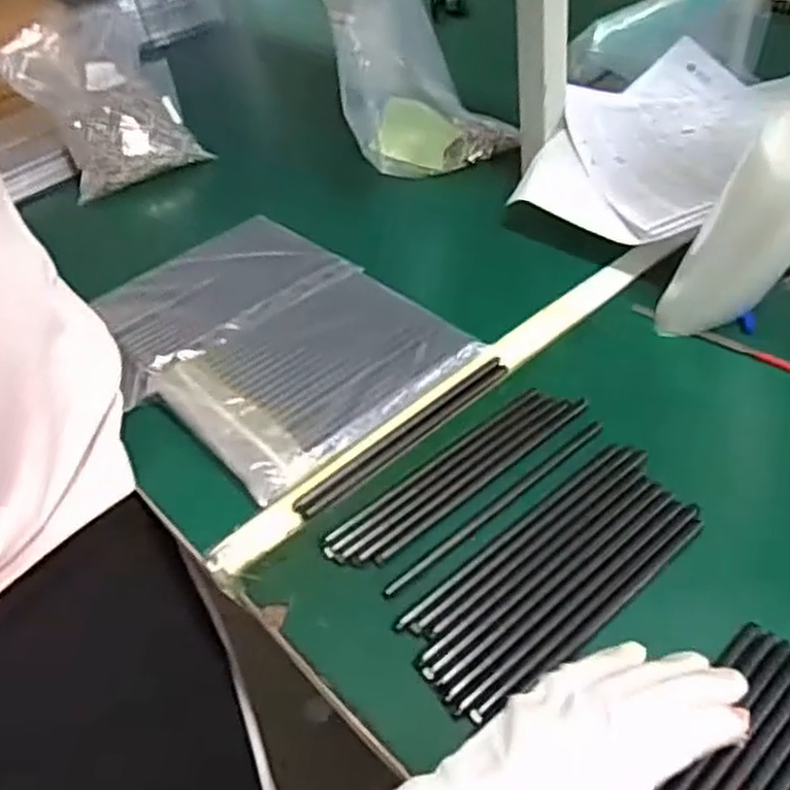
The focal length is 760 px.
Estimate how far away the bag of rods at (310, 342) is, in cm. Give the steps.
Endpoints: (94, 300), (481, 349)
Physical size ≈ 29.3 cm
Apparent size = sqrt((481 - 94)^2 + (349 - 300)^2) = 390 px
Distance from the camera = focal length * physical size / apparent size = 760 * 29.3 / 390 = 57.1 cm
